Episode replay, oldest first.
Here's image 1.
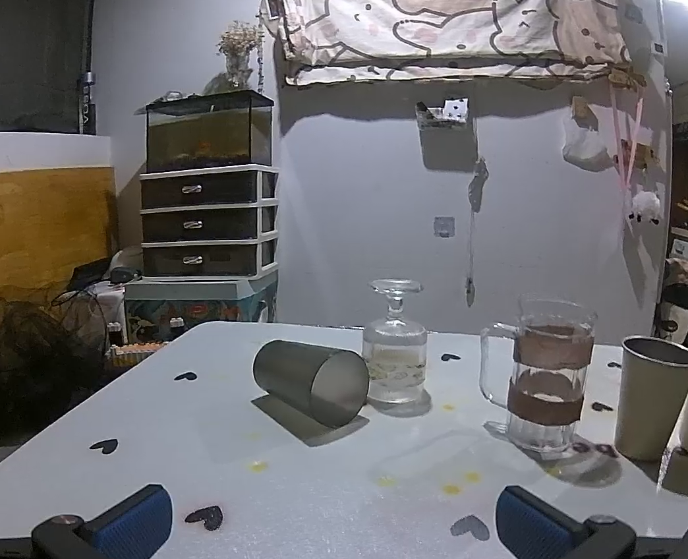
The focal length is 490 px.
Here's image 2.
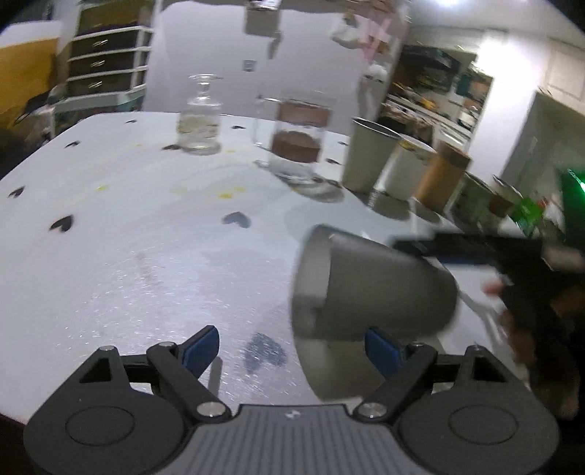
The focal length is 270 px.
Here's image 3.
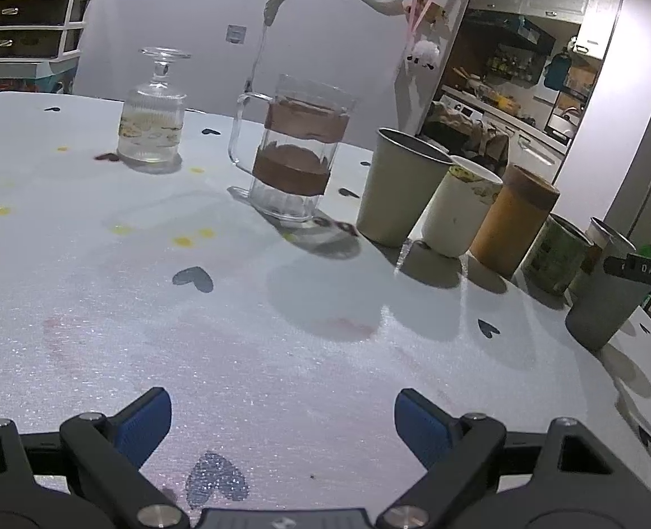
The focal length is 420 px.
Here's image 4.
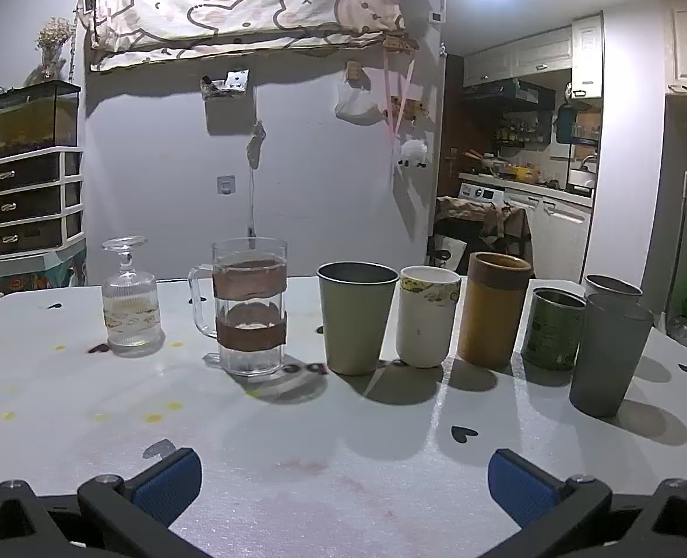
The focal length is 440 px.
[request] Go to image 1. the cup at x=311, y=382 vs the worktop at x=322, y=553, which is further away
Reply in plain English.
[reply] It's the cup.
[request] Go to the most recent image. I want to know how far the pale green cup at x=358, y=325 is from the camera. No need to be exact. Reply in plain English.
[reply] About 419 millimeters.
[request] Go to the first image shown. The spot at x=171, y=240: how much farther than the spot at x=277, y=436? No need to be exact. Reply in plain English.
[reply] Close to 784 millimeters.
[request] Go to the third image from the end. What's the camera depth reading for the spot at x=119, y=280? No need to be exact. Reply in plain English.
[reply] Estimated at 178 millimeters.
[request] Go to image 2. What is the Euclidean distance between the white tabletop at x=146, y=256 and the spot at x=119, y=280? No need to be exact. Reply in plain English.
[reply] Roughly 33 millimeters in a straight line.
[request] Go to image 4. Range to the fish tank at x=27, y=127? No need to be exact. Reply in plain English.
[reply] Looks like 919 millimeters.
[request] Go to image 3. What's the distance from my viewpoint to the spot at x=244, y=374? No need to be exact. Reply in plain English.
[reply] It's roughly 219 millimeters from the lens.
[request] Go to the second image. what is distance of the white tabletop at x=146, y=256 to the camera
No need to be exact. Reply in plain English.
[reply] Its depth is about 203 millimeters.
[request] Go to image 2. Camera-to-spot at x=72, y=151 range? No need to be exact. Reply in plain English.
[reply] 321 millimeters.
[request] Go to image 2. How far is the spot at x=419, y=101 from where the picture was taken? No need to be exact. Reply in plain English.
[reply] Its depth is about 2381 millimeters.
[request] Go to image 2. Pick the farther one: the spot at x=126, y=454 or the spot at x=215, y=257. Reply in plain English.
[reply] My answer is the spot at x=215, y=257.
